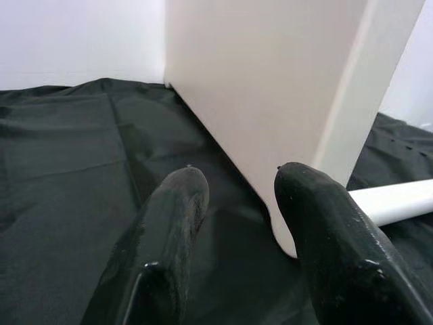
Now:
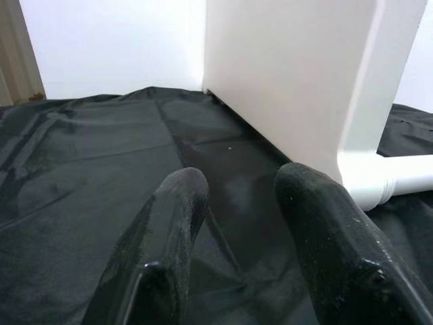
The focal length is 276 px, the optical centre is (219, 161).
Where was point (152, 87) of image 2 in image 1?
[107, 78]
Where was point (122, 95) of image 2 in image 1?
[71, 87]
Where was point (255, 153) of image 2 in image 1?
[217, 174]
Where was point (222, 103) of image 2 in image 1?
[183, 103]
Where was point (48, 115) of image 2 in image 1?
out of view
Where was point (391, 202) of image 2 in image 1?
hidden
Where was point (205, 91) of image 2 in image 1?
[167, 85]
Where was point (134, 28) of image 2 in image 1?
[82, 8]
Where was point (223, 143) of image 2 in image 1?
[182, 160]
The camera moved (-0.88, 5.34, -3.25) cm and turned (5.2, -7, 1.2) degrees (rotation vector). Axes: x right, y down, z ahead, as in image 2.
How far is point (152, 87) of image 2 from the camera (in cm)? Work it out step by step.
In image 1: (107, 78)
Lens distortion: small
Without the rotation = (107, 78) rotated by (-5.2, 7, -1.2) degrees = (145, 109)
Disparity in y = 109 - 87 = 22 px
Pixels from centre = 109 - 161 = -52 px
Depth = (focal length * move down - pixels from centre * move ahead) / disparity = (276 * 5.34 - (-52) * (-3.25)) / 22 = (1473.84 - 169) / 22 = 1304.84 / 22 = 59.3 cm
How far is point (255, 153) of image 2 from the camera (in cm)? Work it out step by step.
In image 1: (217, 174)
Lens distortion: small
Without the rotation = (217, 174) rotated by (-5.2, 7, -1.2) degrees = (252, 199)
Disparity in y = 199 - 153 = 46 px
Pixels from centre = 199 - 161 = 38 px
Depth = (focal length * move down - pixels from centre * move ahead) / disparity = (276 * 5.34 - 38 * (-3.25)) / 46 = (1473.84 - (-123.5)) / 46 = 1597.34 / 46 = 34.7 cm
